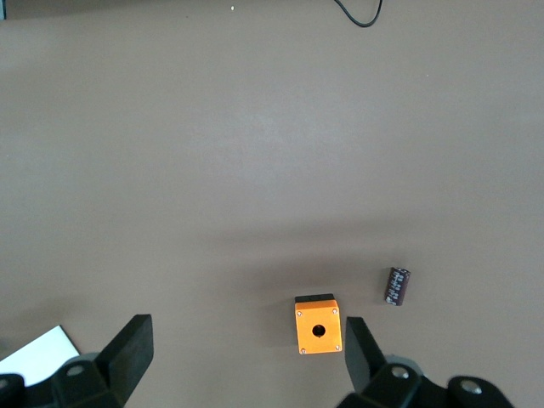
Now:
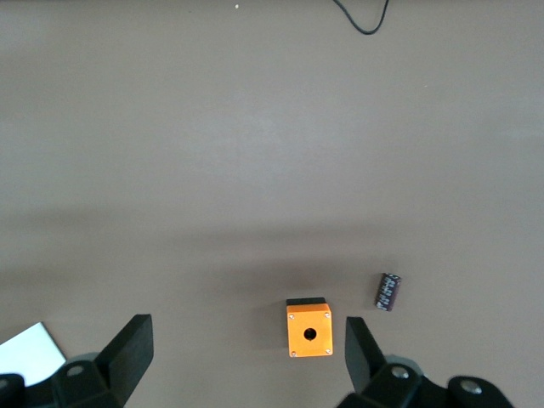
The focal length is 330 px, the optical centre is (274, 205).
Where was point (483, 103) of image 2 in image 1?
[488, 89]
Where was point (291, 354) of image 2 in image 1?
[301, 351]
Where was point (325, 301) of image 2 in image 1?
[334, 297]
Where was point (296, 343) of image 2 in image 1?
[305, 340]
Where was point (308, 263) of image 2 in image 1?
[315, 260]
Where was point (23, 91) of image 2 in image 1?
[32, 104]
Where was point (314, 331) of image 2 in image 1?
[322, 327]
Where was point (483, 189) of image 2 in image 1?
[491, 178]
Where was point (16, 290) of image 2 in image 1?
[35, 295]
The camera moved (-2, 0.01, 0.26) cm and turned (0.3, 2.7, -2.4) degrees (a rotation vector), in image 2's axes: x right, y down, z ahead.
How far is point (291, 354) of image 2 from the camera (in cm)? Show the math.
Match in image 1: (301, 351)
Lens distortion: small
Without the rotation = (301, 351) rotated by (-0.3, -2.7, 2.4) degrees = (279, 353)
Parallax in x = 279 - 291 = -12 px
Pixels from centre = 279 - 274 = 5 px
Depth = (focal length * move right - pixels from centre * move ahead) / parallax = (330 * (-2) - 5 * 0.26) / (-12) = (-660 - 1.3) / (-12) = -661.3 / (-12) = 55.1 cm
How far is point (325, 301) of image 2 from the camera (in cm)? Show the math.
Match in image 1: (334, 297)
Lens distortion: small
Without the rotation = (334, 297) rotated by (-0.3, -2.7, 2.4) degrees = (314, 300)
Parallax in x = 314 - 325 = -11 px
Pixels from centre = 314 - 274 = 40 px
Depth = (focal length * move right - pixels from centre * move ahead) / parallax = (330 * (-2) - 40 * 0.26) / (-11) = (-660 - 10.4) / (-11) = -670.4 / (-11) = 60.9 cm
